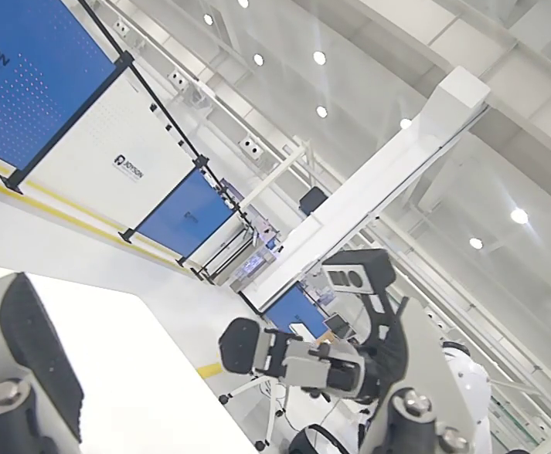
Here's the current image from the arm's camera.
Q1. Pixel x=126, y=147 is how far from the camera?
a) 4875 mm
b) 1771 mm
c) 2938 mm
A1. c) 2938 mm

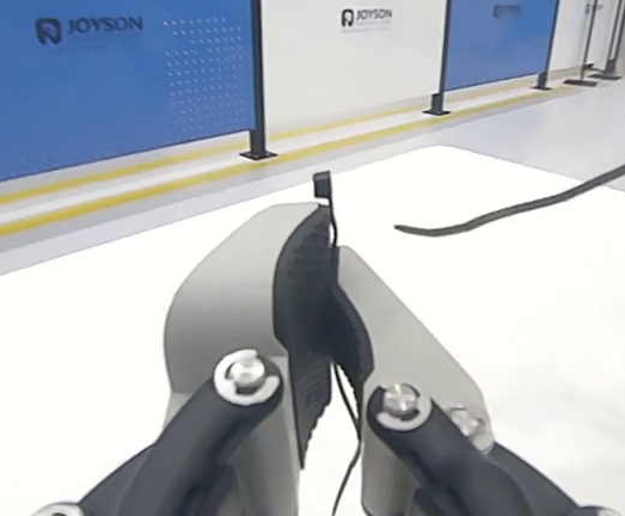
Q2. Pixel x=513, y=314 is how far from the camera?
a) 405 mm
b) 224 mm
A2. a) 405 mm

